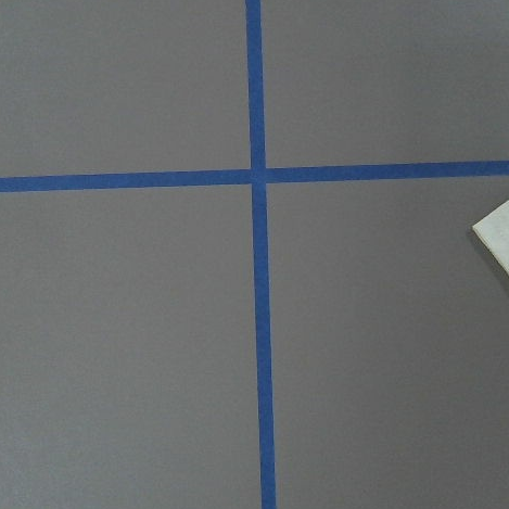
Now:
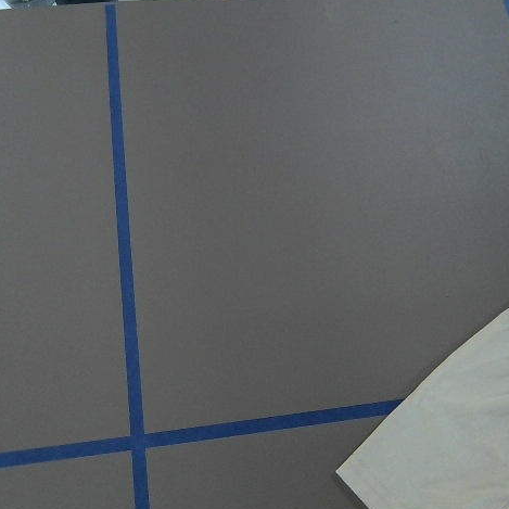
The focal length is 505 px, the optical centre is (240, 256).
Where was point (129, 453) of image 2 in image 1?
[249, 186]
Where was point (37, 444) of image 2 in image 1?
[152, 169]
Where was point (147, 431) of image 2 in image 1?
[268, 166]
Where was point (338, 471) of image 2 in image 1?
[475, 226]
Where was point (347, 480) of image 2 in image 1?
[484, 235]
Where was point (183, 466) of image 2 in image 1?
[305, 205]
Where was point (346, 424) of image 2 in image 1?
[490, 179]
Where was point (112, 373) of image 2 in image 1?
[232, 101]
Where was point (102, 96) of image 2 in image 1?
out of view
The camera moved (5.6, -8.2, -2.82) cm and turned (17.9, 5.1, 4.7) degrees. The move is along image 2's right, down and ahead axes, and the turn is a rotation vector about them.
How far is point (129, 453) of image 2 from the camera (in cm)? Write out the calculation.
Match in image 1: (249, 186)
Lens distortion: small
With the camera's turn undone = (249, 186) rotated by (-17.9, -5.1, -4.7) degrees = (204, 346)
Disparity in y = 346 - 453 = -107 px
Pixels from centre = 346 - 256 = 90 px
Depth = (focal length * move down - pixels from centre * move ahead) / disparity = (505 * (-8.2) - 90 * (-2.82)) / (-107) = (-4141 - (-253.8)) / (-107) = -3887.2 / (-107) = 36.3 cm
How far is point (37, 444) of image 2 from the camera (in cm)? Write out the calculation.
Match in image 1: (152, 169)
Lens distortion: small
With the camera's turn undone = (152, 169) rotated by (-17.9, -5.1, -4.7) degrees = (104, 337)
Disparity in y = 337 - 444 = -107 px
Pixels from centre = 337 - 256 = 81 px
Depth = (focal length * move down - pixels from centre * move ahead) / disparity = (505 * (-8.2) - 81 * (-2.82)) / (-107) = (-4141 - (-228.42)) / (-107) = -3912.58 / (-107) = 36.6 cm
